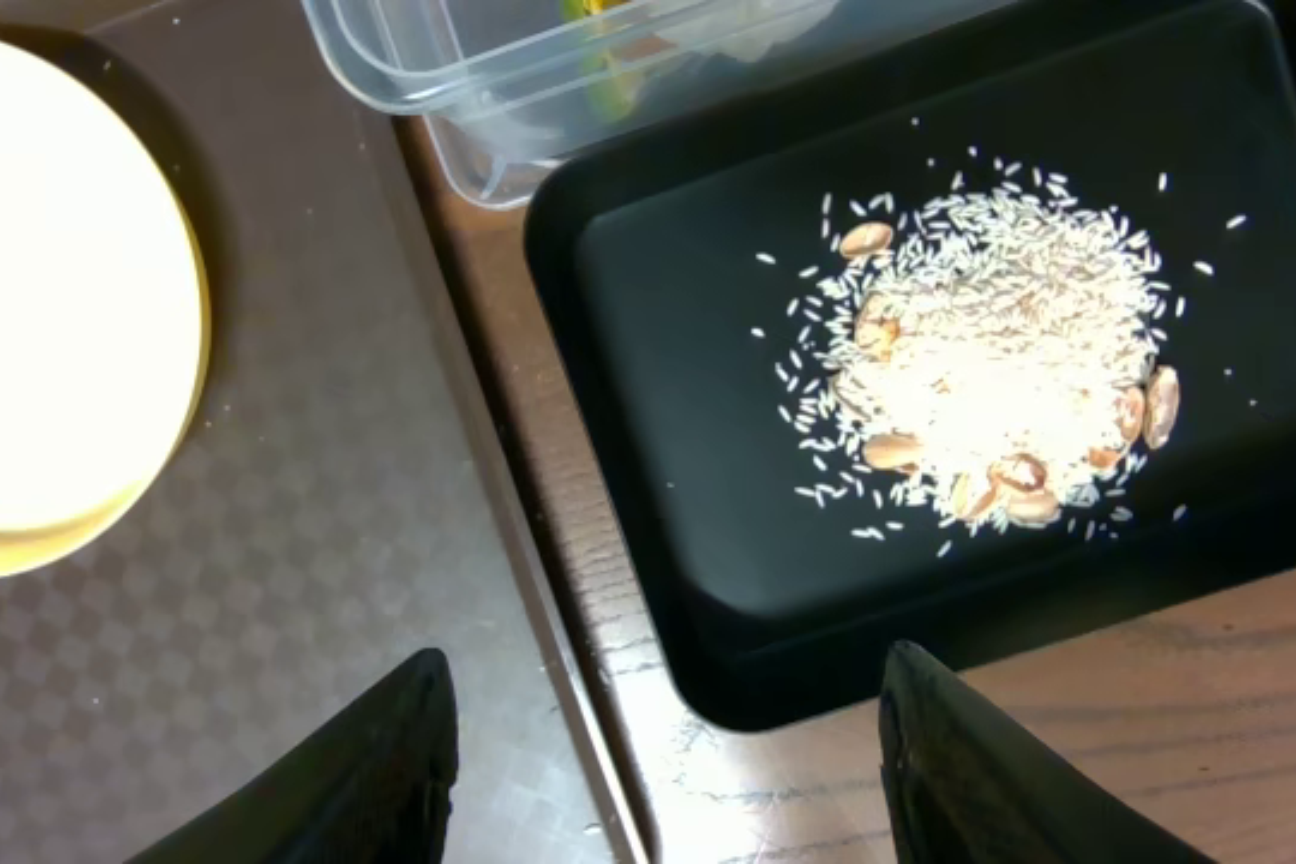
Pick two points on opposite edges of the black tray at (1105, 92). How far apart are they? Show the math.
Physical size ≈ 19.7 cm
Opposite edges: (878, 55), (1074, 632)
Size in pixels = sqrt((1074 - 878)^2 + (632 - 55)^2) = 609 px
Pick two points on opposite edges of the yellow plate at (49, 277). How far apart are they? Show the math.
Physical size ≈ 17.0 cm
Opposite edges: (50, 68), (50, 560)
Size in pixels = 560 - 68 = 492 px
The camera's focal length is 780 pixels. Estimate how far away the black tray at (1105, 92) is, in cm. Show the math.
Depth = focal length * physical size / size in pixels = 780 * 19.7 / 609 = 25.2 cm
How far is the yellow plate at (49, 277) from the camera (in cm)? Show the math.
Depth = focal length * physical size / size in pixels = 780 * 17.0 / 492 = 27.0 cm
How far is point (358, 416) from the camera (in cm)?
28.1
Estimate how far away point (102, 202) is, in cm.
27.4
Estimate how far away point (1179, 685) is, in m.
0.281
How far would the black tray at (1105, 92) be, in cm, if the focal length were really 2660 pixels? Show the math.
Depth = focal length * physical size / size in pixels = 2660 * 19.7 / 609 = 86.0 cm
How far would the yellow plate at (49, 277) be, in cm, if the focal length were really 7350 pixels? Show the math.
Depth = focal length * physical size / size in pixels = 7350 * 17.0 / 492 = 254.0 cm
